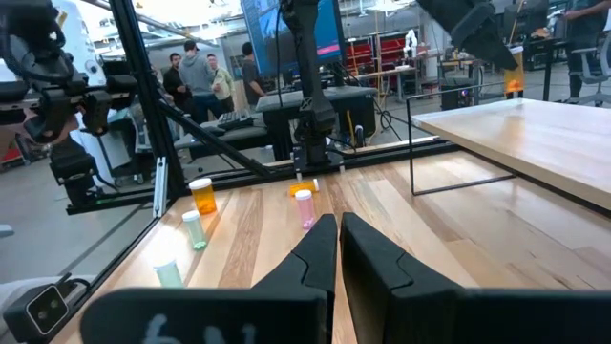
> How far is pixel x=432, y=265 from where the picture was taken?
360 mm.
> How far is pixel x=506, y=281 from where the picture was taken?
322 mm.
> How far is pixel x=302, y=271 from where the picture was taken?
65 mm.
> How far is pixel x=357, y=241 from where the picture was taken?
81 mm.
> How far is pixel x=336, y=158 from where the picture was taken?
748 mm.
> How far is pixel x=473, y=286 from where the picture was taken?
322 mm.
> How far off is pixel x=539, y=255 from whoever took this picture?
352 mm.
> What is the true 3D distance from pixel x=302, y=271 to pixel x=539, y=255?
400 mm.
